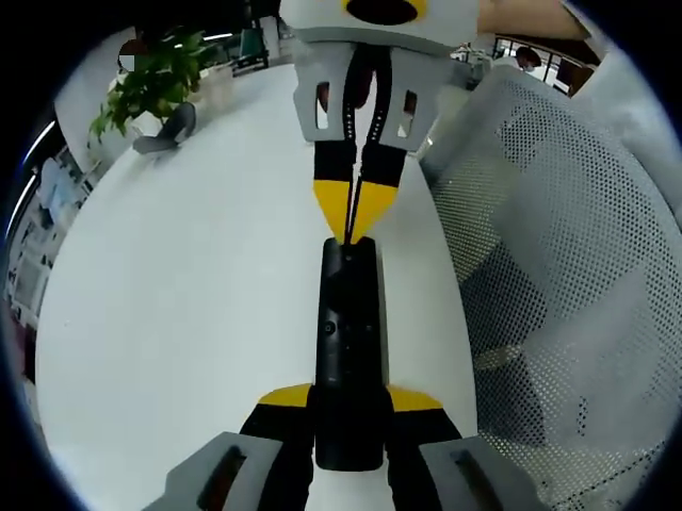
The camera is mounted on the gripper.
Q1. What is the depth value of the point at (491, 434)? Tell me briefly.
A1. I'd estimate 11.2 centimeters.

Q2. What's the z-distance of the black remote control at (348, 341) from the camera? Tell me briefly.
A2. Maybe 12.0 centimeters.

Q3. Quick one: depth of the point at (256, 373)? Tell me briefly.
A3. Estimated at 13.2 centimeters.

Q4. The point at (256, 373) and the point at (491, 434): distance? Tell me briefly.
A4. They're about 17.9 centimeters apart.

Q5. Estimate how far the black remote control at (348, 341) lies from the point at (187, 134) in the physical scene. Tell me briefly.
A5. 55.0 centimeters

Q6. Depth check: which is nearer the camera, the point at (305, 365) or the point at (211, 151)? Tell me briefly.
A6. The point at (305, 365) is nearer the lens.

